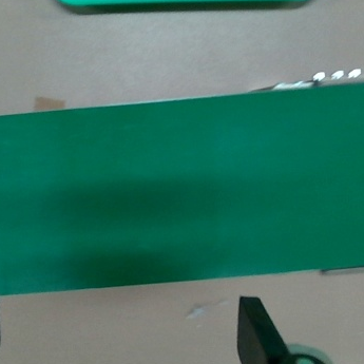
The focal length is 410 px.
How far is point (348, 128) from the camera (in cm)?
32.0
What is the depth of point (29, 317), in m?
0.414
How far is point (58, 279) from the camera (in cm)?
33.4
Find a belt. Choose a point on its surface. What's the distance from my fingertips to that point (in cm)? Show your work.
Where the fingertips would meet: pixel (122, 307), depth ≈ 16.4 cm
Belt: pixel (105, 200), depth ≈ 32.7 cm
Ahead = object depth − fingertip depth = 32.7 − 16.4 = 16.3 cm
Right of the fingertips ≈ -2.5 cm
Down from the fingertips ≈ -2.7 cm
Straight-line distance = √(ahead² + right² + down²) = √(16.3² + (-2.5)² + (-2.7)²) = 16.7 cm
